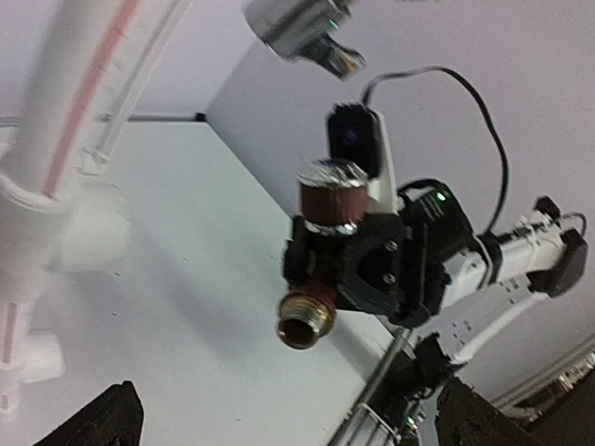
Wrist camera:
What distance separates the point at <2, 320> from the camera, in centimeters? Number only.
14.3

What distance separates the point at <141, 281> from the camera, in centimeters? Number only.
49.4

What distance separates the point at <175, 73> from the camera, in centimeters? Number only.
78.2

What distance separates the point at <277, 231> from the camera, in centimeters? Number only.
80.9

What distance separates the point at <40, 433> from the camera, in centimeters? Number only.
27.5

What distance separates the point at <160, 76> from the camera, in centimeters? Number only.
75.5

